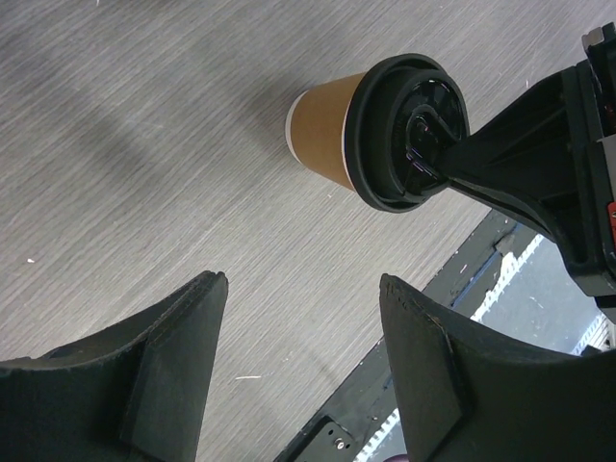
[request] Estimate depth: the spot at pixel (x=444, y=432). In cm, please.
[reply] about 8 centimetres
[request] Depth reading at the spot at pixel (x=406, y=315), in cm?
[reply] about 11 centimetres
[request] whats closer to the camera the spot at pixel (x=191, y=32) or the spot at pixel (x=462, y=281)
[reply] the spot at pixel (x=191, y=32)
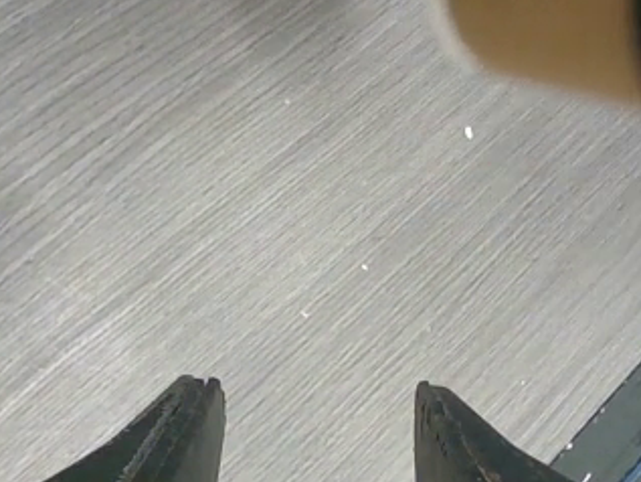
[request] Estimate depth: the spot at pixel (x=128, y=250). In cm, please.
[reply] about 28 centimetres
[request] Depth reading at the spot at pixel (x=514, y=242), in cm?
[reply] about 39 centimetres
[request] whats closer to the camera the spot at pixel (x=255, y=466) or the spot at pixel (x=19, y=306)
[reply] the spot at pixel (x=19, y=306)
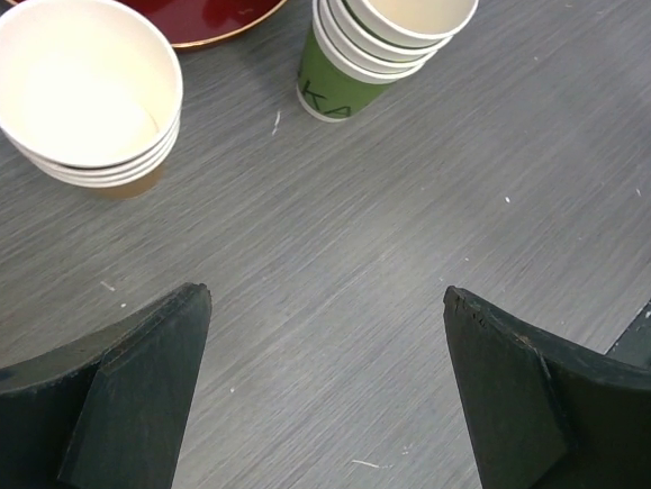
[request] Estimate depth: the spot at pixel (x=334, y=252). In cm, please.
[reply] about 38 centimetres
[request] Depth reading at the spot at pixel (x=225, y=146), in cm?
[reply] about 36 centimetres
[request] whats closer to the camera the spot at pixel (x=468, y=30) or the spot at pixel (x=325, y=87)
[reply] the spot at pixel (x=325, y=87)
